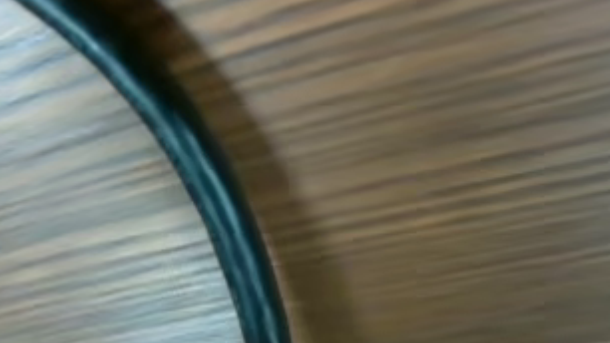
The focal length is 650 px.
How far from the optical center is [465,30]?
0.217 feet

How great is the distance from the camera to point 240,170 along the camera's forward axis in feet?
0.25

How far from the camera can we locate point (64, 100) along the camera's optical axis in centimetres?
7.4

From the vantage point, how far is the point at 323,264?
8.0 cm

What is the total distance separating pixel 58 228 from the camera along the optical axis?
0.268ft

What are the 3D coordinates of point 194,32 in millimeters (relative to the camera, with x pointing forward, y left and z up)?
(69, 12, 15)

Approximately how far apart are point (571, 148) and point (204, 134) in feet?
0.13

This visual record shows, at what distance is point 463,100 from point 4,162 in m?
0.06

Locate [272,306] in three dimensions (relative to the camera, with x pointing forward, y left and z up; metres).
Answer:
(0.079, 0.004, -0.017)

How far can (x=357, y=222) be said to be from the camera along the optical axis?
7.7 cm

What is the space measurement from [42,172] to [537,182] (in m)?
0.06

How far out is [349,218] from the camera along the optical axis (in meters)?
0.08

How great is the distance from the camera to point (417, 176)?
0.242 feet

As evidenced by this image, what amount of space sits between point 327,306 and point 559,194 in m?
0.03

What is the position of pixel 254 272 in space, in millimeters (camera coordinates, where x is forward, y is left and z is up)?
(77, 6, -12)

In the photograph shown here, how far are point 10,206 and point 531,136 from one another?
6.3 centimetres

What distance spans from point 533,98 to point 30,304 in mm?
70

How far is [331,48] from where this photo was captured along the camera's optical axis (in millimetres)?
68
